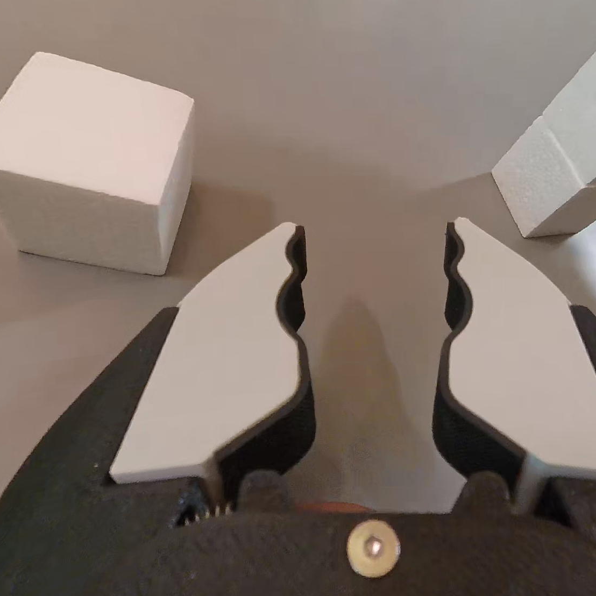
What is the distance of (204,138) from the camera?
8.38 inches

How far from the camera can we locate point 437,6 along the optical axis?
1.022 ft

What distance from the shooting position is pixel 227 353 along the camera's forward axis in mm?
86

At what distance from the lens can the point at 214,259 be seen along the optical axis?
0.189 meters

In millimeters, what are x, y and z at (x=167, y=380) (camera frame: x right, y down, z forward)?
(-21, 14, 83)

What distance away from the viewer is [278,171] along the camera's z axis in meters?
0.214

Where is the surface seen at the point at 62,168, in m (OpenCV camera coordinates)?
(-0.065, -0.038, 0.136)

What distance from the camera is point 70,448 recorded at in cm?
7.5

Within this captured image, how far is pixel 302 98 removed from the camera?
23.7cm

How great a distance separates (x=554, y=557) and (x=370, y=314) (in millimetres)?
146

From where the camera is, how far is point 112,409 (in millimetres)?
79

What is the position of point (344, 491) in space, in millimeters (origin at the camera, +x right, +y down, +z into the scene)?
(19, 68, 162)

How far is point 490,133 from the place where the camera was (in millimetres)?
262
